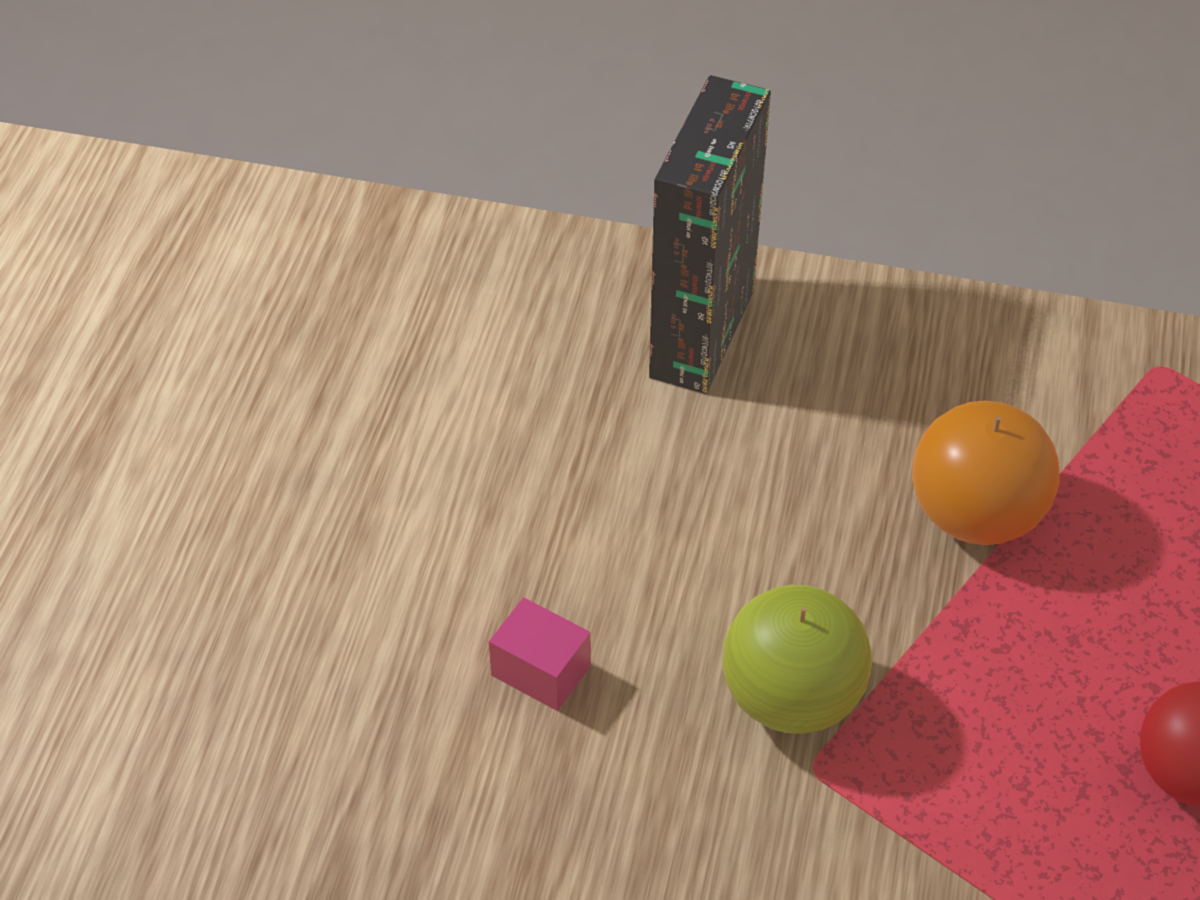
Q: Estimate the camera's range to the block at <540, 653>.
A. 179 centimeters B. 303 centimeters C. 62 centimeters D. 105 centimeters
A: D
Q: What is the distance between the camera and the box at <707, 232>?
A. 110 centimeters B. 60 centimeters
A: A
Q: Is the camera more than 350 centimeters away from the spot at pixel <50, 26>?
A. No B. Yes
A: A
Q: Tell me the distance from the viewpoint to the spot at pixel <667, 289>.
A. 193 centimeters B. 115 centimeters
A: B
Q: Of the two, the spot at pixel <1020, 182> and the spot at pixel <589, 648>, which is closest to the camera?
A. the spot at pixel <1020, 182> B. the spot at pixel <589, 648>
A: B
Q: In this picture, how far from the camera is the spot at pixel <990, 177>?
A. 262 centimeters B. 408 centimeters
A: A
Q: So how far is the box at <707, 232> from the block at <540, 653>?
A. 48 centimeters B. 95 centimeters C. 13 centimeters D. 25 centimeters
A: D
